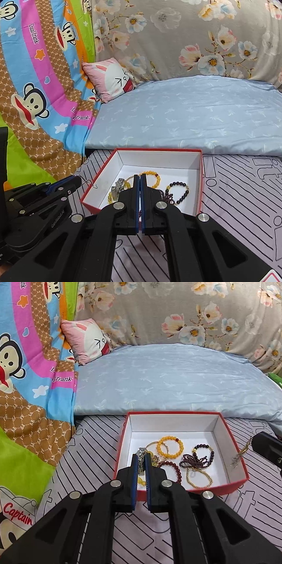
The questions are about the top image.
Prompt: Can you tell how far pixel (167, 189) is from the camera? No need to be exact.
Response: 11 in

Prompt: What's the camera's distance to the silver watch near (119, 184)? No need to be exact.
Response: 12 in

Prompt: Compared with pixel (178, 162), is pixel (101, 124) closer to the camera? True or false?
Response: false

